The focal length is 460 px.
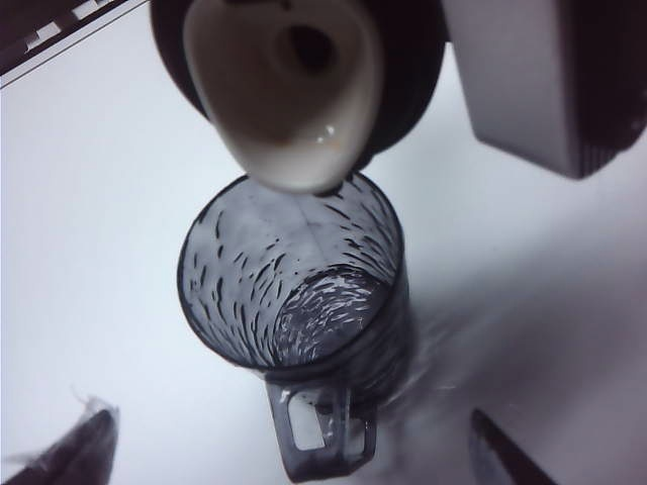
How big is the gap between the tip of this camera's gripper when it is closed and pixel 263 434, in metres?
0.14

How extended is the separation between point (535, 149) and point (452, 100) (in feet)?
0.72

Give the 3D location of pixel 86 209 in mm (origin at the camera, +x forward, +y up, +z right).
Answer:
(309, 23, -165)

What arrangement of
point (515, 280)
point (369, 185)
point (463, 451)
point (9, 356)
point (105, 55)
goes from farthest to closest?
point (105, 55) > point (9, 356) > point (515, 280) > point (463, 451) > point (369, 185)

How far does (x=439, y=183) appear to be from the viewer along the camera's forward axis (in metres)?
0.26

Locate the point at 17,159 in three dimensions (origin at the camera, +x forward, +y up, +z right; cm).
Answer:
(34.8, 6.4, -23.7)

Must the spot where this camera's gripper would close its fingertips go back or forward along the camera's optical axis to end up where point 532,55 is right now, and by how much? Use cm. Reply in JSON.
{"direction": "back", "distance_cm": 2.4}

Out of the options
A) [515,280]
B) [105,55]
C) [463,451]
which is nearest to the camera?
[463,451]

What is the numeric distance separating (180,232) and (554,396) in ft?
0.73

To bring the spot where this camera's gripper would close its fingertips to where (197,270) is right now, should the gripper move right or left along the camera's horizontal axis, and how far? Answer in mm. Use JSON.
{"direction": "left", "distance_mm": 39}

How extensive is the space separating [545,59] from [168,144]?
296 mm

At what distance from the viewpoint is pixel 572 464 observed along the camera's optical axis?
0.621ft

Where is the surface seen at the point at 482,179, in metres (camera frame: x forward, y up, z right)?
(0.259, 0.036, 0.085)

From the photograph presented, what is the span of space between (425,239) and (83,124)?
274 mm

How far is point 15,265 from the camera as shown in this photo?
0.983ft

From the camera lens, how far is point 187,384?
0.784ft

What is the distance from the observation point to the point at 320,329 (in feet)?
0.77

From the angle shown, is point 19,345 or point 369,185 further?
point 19,345

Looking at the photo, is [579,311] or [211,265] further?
[579,311]

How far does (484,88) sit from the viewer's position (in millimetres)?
83

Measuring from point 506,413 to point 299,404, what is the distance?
0.10m

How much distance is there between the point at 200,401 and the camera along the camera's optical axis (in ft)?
0.77

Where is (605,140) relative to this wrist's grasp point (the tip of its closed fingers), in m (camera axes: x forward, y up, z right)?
(-0.017, 0.055, 0.055)

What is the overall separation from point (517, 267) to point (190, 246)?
160 mm

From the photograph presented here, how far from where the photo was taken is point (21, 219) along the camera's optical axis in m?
0.32

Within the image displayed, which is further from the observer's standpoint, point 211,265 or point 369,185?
point 211,265

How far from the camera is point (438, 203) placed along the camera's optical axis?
0.846 ft
